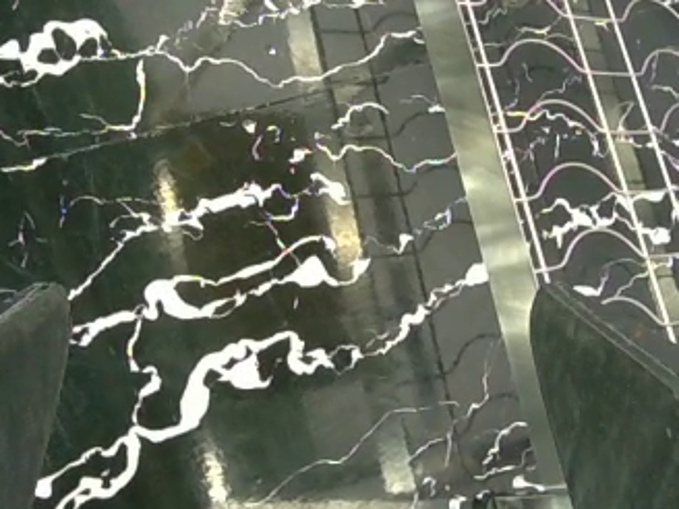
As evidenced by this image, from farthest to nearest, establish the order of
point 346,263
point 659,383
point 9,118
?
point 346,263 > point 9,118 > point 659,383

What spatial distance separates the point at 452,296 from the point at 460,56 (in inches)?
5.07

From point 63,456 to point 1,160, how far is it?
12.6 cm

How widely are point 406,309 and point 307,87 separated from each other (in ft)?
0.423

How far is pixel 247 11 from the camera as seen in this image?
42.6 centimetres

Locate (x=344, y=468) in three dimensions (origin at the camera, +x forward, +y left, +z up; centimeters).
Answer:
(38.4, -0.2, -9.9)

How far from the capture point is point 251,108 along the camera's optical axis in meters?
0.411

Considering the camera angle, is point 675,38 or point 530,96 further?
point 675,38

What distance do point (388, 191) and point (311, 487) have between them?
0.525 ft

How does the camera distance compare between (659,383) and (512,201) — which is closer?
(659,383)

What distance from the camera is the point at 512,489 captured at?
1.412 ft

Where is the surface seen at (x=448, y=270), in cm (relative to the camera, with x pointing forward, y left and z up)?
(44.8, -5.9, -0.8)

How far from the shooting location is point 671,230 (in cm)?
55.4

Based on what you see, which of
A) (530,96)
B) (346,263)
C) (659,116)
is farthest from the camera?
(659,116)

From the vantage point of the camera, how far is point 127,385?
1.122 feet

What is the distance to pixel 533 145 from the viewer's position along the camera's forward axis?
51.0cm

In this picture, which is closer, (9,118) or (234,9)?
(9,118)

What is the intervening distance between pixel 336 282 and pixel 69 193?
0.137m

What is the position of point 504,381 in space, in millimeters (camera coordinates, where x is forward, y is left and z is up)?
(446, -88, -68)

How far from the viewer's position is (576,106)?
54.2cm

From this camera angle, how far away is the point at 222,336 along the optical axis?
0.370 m

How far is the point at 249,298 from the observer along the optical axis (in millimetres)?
381

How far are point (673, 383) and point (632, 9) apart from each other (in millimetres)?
577
